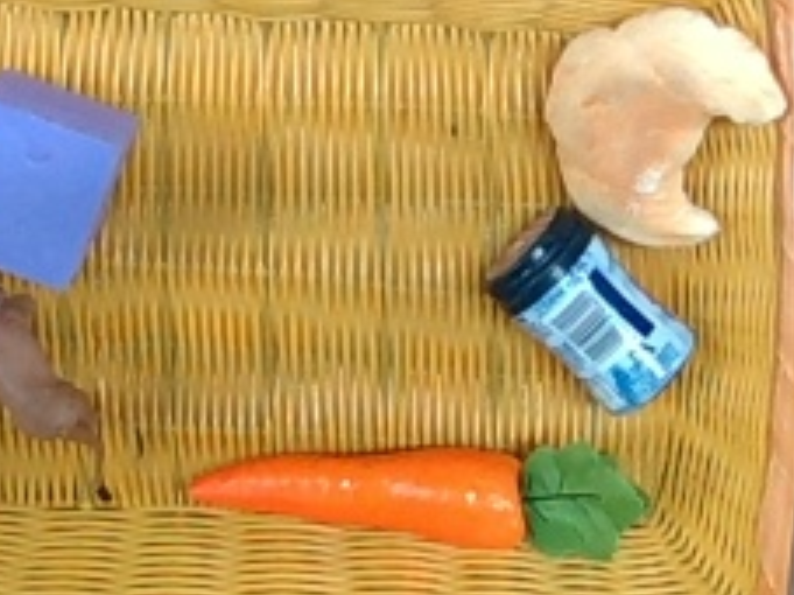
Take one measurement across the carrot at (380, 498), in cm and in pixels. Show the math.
Actual span ≈ 13.9 cm
Endpoints: (194, 498), (519, 498)
Span in pixels = 519 - 194 = 325 px
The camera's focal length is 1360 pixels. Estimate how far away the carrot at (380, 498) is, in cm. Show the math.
Depth = focal length * actual span / span in pixels = 1360 * 13.9 / 325 = 58.2 cm
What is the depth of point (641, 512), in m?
0.56
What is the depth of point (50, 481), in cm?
58.8
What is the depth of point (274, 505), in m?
0.58
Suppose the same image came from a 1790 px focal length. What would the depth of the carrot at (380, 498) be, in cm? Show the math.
Depth = focal length * actual span / span in pixels = 1790 * 13.9 / 325 = 76.6 cm
